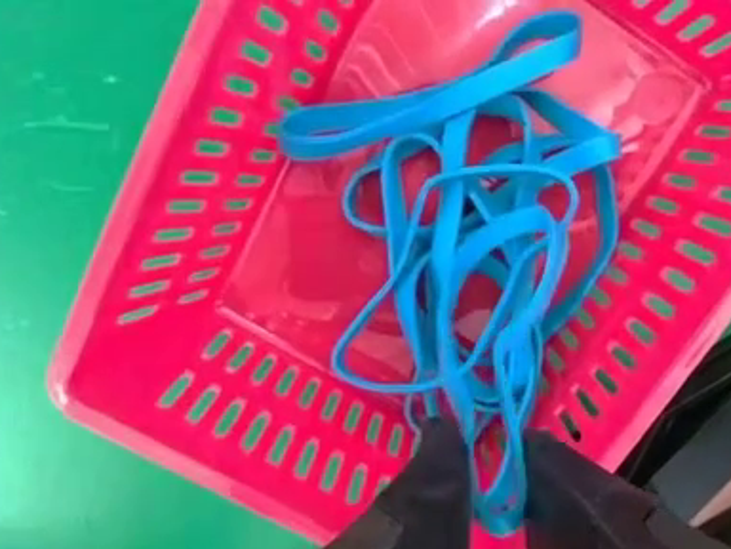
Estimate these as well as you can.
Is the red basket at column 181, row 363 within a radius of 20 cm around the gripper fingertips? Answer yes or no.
Yes.
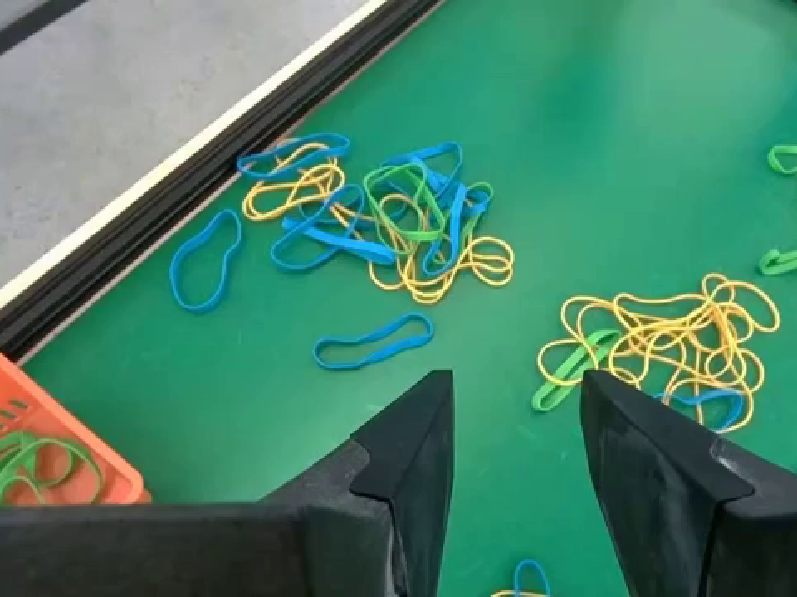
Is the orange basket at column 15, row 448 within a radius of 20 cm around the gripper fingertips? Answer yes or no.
No.
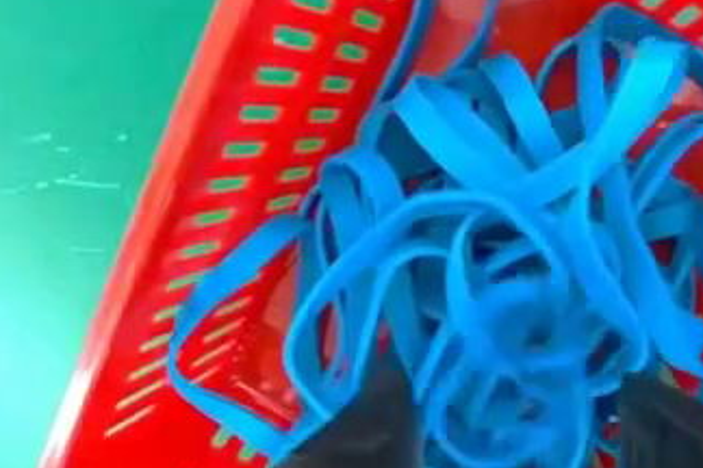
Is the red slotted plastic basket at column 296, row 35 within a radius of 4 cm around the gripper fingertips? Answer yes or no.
No.
